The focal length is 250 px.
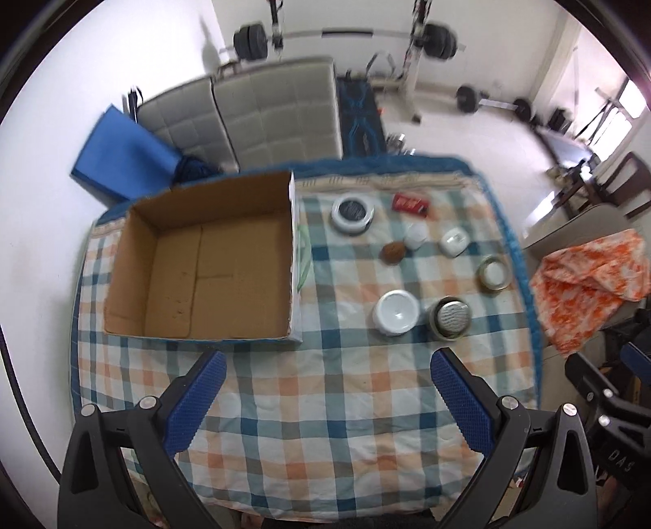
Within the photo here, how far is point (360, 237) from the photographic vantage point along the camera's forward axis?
431mm

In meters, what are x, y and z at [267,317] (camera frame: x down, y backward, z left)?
(0.065, -0.390, 0.097)

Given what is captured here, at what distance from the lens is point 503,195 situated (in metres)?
1.305

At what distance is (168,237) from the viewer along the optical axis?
0.450m

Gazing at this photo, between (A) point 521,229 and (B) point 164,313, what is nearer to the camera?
(B) point 164,313

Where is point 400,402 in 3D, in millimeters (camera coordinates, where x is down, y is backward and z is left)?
(191, -335, -111)

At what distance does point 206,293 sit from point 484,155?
195.6 cm

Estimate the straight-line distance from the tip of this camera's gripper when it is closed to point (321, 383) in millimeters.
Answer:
256

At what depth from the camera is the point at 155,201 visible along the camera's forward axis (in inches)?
14.57

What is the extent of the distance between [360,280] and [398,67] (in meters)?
2.074

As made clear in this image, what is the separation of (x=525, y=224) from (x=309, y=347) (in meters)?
1.640

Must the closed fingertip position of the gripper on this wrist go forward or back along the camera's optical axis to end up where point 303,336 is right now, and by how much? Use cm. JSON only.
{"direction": "forward", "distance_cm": 24.8}

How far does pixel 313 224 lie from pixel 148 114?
87.3 cm

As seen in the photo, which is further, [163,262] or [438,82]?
[438,82]

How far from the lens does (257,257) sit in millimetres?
426

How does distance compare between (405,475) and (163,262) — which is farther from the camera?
(163,262)

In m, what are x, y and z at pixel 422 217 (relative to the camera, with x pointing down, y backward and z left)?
(-0.111, -0.436, -0.177)

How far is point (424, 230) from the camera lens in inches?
16.86

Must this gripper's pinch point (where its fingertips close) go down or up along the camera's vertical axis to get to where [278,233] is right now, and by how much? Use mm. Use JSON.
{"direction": "up", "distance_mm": 112}

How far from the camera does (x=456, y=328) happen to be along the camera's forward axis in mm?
329

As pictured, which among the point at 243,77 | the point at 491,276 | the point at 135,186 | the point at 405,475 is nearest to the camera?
the point at 405,475

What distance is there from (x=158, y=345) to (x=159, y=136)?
863 millimetres

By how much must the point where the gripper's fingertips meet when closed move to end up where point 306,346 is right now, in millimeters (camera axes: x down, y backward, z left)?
(71, -243, 33)

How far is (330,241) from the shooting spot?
0.432 m

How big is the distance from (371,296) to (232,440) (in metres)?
0.331

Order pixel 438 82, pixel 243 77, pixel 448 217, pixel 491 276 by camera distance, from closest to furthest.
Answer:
pixel 491 276
pixel 448 217
pixel 243 77
pixel 438 82

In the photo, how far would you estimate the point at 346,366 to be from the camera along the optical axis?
360 mm
